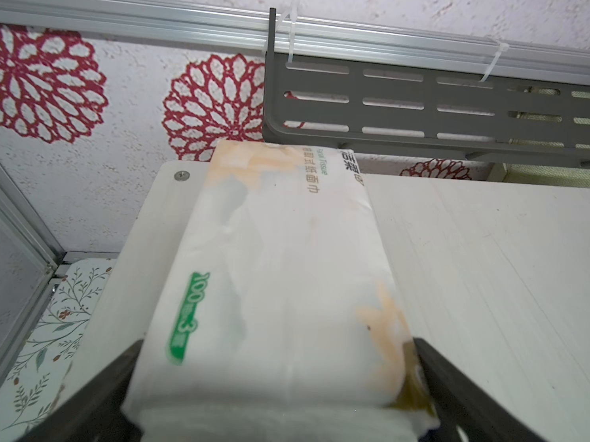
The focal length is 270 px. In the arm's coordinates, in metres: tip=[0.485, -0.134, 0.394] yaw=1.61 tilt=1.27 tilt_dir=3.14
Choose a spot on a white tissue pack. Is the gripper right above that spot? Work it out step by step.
White tissue pack: pixel (278, 255)
Where the gripper would land: (286, 352)
Offset right in the picture ≈ -0.005 m
Offset up in the picture ≈ 0.023 m
Picture right, in the arm's axes = (cos(yaw), sin(yaw)) = (cos(1.61), sin(1.61)) = (-0.039, 0.999)
Picture up, in the arm's axes = (-sin(yaw), cos(yaw)) = (-0.999, -0.039)
Move = offset right * picture right + offset up * picture up = -0.005 * (-0.039, 0.999) + 0.023 * (-0.999, -0.039) = (-0.023, -0.006) m
Goal = tip + move = (0.485, -0.134) + (-0.023, -0.006) = (0.462, -0.140) m
Distance to move = sqrt((-0.023)^2 + (-0.006)^2) = 0.024 m
Lined up (within 0.02 m)? 0.024 >= 0.02, so no
